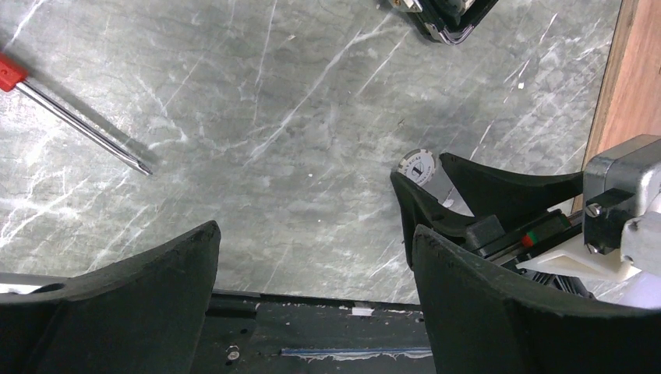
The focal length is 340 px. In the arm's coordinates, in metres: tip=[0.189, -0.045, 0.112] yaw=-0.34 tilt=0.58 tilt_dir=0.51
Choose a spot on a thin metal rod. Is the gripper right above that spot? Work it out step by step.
Thin metal rod: pixel (26, 89)
Spot straight below the gripper: (261, 151)
Offset right in the picture ≈ -0.116 m
Offset up in the picture ≈ 0.052 m
Picture right, in the arm's axes = (cos(yaw), sin(yaw)) = (cos(-0.34), sin(-0.34)) = (0.943, -0.333)
Picture up, in the arm's axes = (-sin(yaw), cos(yaw)) = (0.333, 0.943)
Move = offset right × picture right + offset up × picture up = -0.116 × (0.943, -0.333) + 0.052 × (0.333, 0.943) = (-0.092, 0.088) m
Target = tip + move = (0.189, -0.045) + (-0.092, 0.088) = (0.097, 0.043) m
Distance to move = √((-0.092)² + 0.088²) = 0.127 m
Lined up (within 0.02 m)? 0.127 ≥ 0.02, so no
